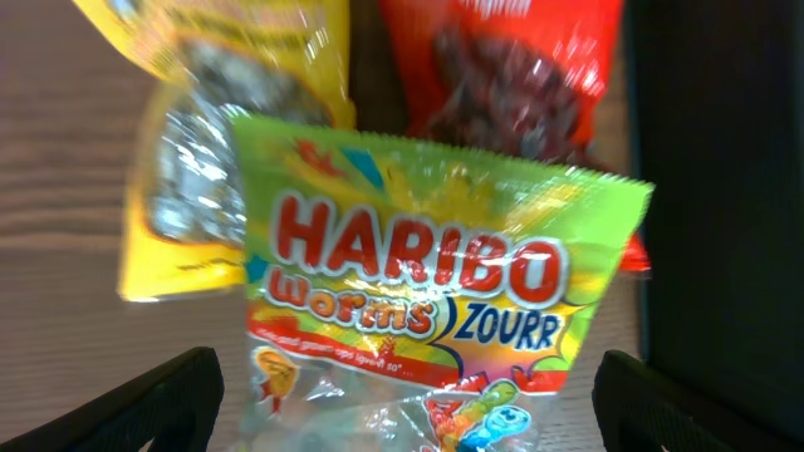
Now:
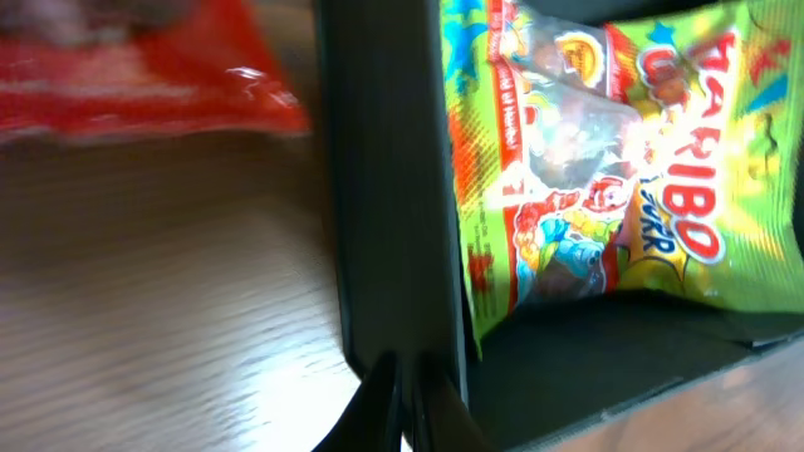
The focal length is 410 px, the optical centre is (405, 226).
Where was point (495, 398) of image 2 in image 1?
out of view
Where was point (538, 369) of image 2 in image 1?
out of view
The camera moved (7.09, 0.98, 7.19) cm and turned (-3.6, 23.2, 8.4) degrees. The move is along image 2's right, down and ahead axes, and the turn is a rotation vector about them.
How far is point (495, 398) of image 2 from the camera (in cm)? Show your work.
Match in image 1: out of view, so can't triangulate
Estimated depth ≈ 12.1 cm
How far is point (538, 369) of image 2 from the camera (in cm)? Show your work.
Match in image 1: out of view, so can't triangulate
Estimated depth ≈ 13.7 cm
